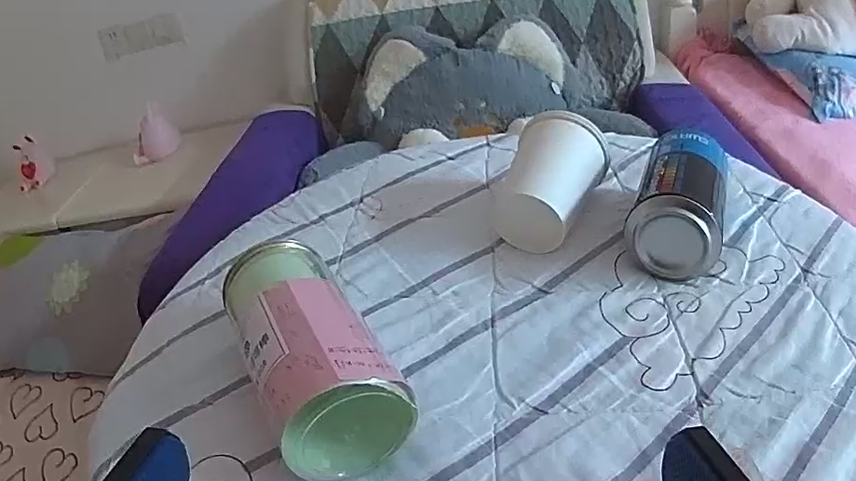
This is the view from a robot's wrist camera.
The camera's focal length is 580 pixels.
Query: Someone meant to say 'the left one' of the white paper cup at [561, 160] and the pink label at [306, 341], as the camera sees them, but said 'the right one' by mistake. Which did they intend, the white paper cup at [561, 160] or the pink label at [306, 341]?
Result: the pink label
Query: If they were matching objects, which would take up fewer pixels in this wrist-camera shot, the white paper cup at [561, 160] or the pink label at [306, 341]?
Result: the white paper cup
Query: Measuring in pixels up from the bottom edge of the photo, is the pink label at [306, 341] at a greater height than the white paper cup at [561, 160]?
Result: no
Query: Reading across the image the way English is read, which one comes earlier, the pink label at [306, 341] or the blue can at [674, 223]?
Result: the pink label
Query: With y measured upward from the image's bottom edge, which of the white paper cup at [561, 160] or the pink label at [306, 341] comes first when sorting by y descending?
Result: the white paper cup
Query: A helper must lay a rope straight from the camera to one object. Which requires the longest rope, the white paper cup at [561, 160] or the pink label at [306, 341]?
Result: the white paper cup
